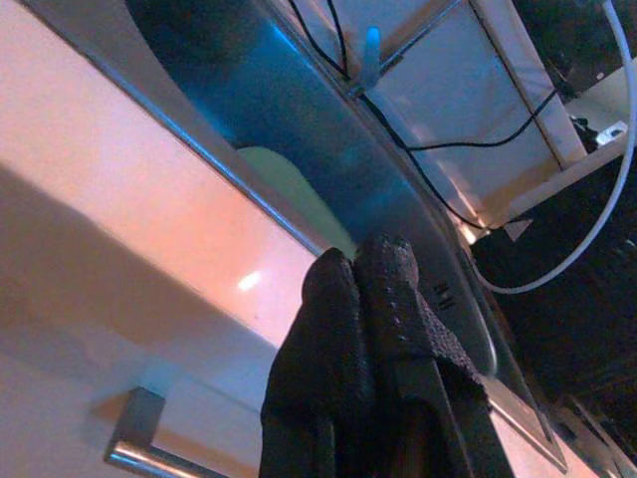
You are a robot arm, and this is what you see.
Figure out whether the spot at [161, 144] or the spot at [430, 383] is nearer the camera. The spot at [430, 383]
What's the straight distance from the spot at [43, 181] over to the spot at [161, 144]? Approximately 2.1 inches
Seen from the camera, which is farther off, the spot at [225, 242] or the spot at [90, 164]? The spot at [225, 242]
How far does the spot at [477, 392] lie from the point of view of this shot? Approximately 2.5 inches
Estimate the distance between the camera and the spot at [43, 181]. Approximately 4.3 inches
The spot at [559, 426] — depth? Approximately 17.5 inches
